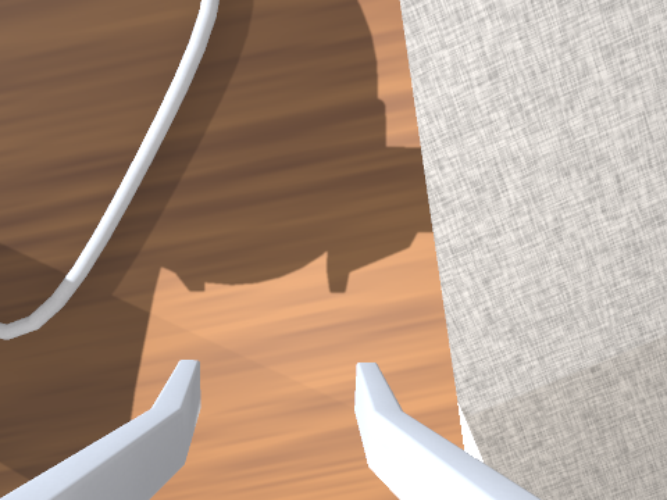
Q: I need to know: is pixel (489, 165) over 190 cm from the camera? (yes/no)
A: No
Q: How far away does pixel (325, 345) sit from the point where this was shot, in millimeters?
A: 220 mm
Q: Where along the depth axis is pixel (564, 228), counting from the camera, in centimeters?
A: 110.3 cm
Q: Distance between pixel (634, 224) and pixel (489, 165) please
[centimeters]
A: 29.0 cm
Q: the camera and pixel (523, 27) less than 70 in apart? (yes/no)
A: Yes
